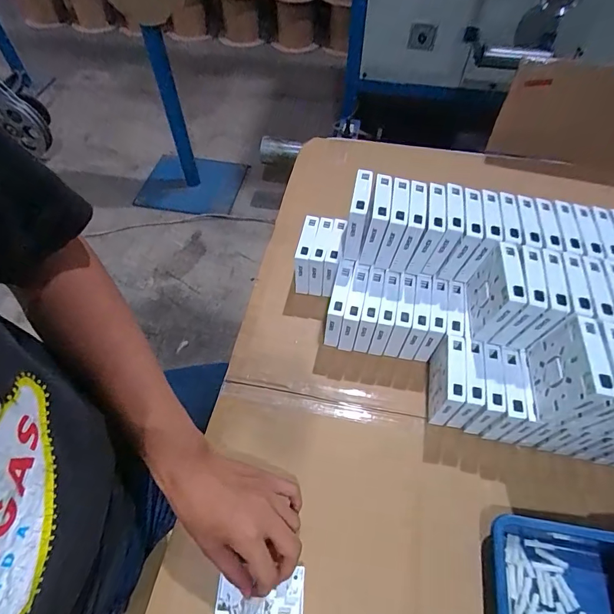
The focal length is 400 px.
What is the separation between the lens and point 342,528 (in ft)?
1.504

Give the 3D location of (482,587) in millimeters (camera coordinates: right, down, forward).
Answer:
(183, 292, 412)

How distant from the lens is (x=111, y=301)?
389 mm

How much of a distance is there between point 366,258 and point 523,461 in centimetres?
32.0

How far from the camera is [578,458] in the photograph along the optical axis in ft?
1.597

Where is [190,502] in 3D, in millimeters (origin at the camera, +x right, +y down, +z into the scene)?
(-110, 184, 371)

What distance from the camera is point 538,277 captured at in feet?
1.415

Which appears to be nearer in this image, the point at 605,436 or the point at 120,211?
the point at 605,436

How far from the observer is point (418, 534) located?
17.51 inches

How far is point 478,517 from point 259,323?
377mm

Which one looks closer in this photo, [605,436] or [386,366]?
[605,436]

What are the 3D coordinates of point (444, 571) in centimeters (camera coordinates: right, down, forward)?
(14.7, 28.2, 42.2)

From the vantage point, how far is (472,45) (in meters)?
1.366

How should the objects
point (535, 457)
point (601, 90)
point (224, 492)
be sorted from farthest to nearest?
point (601, 90)
point (535, 457)
point (224, 492)

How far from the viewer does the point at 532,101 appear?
0.768 m

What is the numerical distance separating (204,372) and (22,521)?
1.188 feet

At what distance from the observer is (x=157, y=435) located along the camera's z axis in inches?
14.94

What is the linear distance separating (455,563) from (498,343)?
0.248 meters

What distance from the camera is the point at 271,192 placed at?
1830 millimetres

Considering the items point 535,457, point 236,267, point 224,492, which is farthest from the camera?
point 236,267

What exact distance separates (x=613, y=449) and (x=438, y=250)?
0.975ft

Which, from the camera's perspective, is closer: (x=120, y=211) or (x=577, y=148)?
(x=577, y=148)

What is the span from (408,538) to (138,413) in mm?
324
